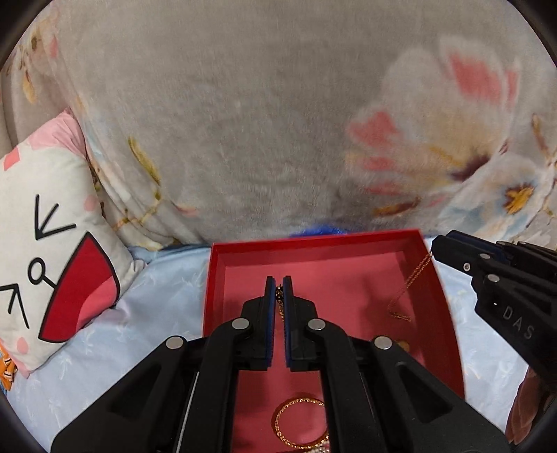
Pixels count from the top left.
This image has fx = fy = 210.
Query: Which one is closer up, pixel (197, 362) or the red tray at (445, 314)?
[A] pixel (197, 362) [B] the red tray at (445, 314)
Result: A
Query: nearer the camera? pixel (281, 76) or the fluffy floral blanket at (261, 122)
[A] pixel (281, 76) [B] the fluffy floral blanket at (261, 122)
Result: A
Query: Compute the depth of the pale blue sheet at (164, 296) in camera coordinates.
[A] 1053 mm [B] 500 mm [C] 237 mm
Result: C
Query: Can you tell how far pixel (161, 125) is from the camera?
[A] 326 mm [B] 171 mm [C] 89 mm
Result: B
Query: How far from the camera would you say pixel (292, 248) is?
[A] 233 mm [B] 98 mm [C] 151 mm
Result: A
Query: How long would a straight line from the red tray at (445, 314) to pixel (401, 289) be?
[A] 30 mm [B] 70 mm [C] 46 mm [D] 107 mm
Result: B
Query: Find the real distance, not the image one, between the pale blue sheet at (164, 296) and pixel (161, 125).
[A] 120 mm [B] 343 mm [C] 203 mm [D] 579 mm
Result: C
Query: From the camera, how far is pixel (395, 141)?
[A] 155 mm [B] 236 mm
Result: A
